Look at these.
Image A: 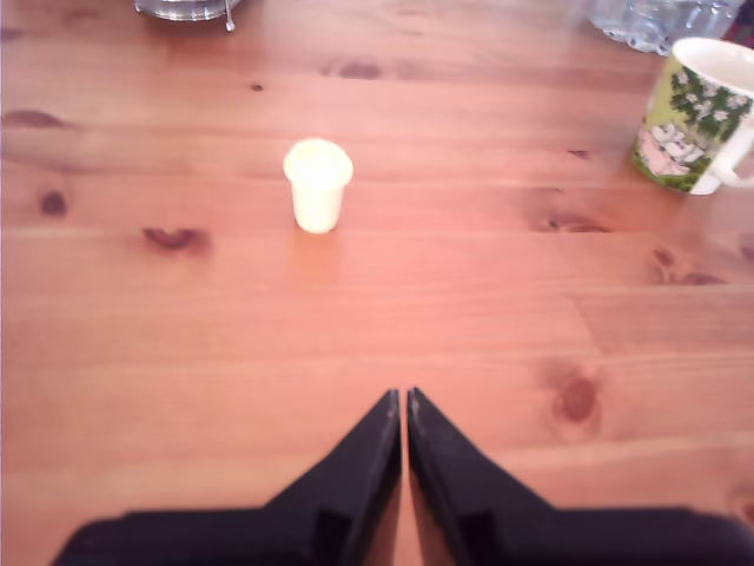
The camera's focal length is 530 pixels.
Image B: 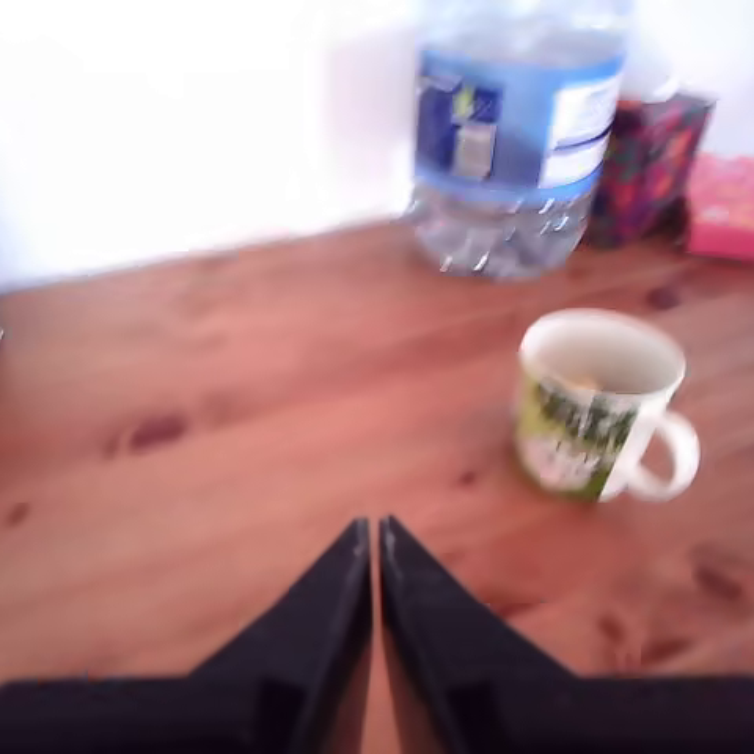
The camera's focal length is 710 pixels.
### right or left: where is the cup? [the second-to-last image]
right

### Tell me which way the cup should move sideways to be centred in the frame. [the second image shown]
left

